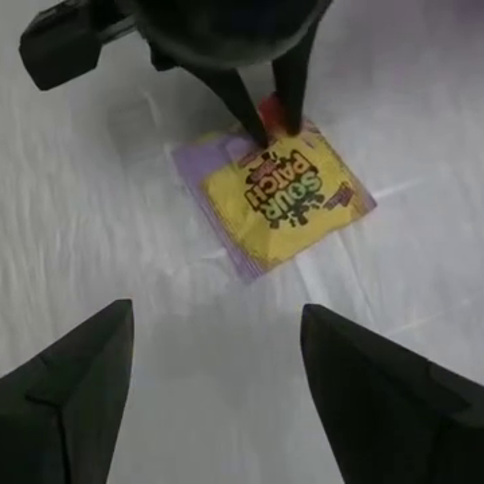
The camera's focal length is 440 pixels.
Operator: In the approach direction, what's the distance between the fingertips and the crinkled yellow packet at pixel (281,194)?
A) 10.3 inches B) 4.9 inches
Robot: B
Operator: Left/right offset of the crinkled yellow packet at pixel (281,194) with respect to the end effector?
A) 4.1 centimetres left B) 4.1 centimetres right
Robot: B
